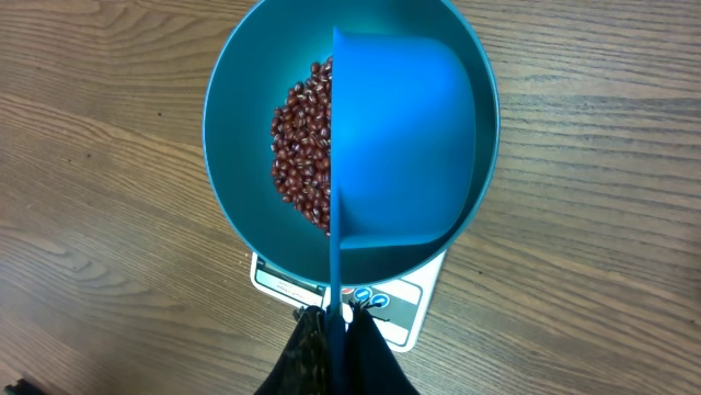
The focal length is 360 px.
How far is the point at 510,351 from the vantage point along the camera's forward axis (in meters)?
0.26

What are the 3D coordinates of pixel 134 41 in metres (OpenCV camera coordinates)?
(-0.219, -0.159, 0.361)

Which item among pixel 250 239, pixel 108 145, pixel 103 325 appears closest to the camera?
pixel 250 239

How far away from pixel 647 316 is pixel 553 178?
10.8 centimetres

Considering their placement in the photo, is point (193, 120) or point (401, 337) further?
point (193, 120)

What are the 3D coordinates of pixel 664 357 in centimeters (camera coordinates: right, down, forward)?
(20.8, 10.6, 23.1)

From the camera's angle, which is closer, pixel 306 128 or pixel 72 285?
pixel 306 128

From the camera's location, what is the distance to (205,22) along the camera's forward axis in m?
0.33

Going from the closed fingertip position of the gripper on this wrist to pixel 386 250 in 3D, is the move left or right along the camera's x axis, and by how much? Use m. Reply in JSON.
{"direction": "right", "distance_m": 0.023}

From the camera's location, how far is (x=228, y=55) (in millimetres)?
208

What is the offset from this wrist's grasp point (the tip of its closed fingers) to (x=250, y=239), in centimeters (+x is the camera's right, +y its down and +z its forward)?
(-5.8, -0.9, 11.8)

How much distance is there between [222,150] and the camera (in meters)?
0.23

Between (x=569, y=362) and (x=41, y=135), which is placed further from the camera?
(x=41, y=135)

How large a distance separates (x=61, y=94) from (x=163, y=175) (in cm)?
17.4

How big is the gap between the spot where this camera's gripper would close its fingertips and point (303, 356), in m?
0.03

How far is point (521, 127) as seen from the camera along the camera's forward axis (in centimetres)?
24.7

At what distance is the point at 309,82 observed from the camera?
9.73 inches

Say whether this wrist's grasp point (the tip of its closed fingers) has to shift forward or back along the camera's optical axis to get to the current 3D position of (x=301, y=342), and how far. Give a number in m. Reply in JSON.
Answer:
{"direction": "back", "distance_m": 0.024}

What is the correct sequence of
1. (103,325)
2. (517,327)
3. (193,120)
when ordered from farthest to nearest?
1. (103,325)
2. (193,120)
3. (517,327)

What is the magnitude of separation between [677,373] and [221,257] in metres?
0.36

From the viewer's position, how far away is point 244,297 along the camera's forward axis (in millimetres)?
341

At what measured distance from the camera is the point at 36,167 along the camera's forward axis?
0.43 metres

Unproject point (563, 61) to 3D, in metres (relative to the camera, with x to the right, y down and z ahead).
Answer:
(0.145, -0.089, 0.236)

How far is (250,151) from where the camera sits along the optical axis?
0.24 metres

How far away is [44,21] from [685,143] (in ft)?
2.00

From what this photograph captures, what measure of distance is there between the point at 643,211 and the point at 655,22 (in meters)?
0.12

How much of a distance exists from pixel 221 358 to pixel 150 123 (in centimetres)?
25.0
